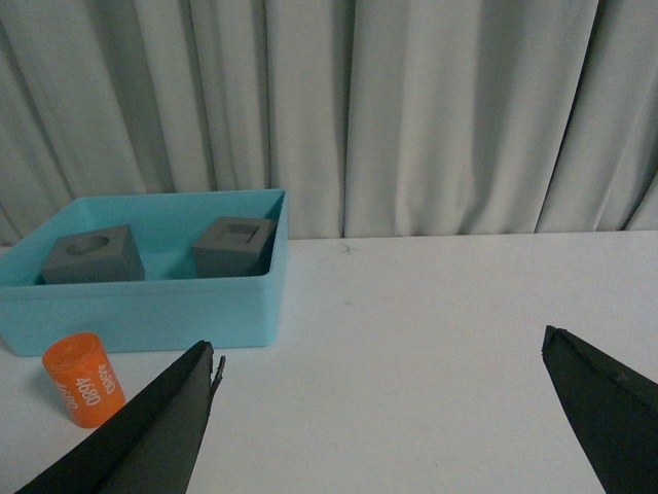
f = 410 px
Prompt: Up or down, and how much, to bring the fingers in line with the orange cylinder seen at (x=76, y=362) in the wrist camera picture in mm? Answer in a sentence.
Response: The gripper-frame vertical offset from the gripper line to the orange cylinder seen at (x=76, y=362) comes out to 189 mm down.

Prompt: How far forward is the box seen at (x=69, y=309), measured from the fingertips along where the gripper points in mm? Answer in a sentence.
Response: Moving straight along its axis, the tool tip reaches the level of the box seen at (x=69, y=309) after 262 mm.

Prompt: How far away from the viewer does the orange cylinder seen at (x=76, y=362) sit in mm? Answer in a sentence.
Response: The estimated depth of the orange cylinder seen at (x=76, y=362) from the camera is 351 mm.

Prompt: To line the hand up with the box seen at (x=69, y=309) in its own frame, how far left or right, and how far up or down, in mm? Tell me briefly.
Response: Shift 282 mm left and 196 mm down.

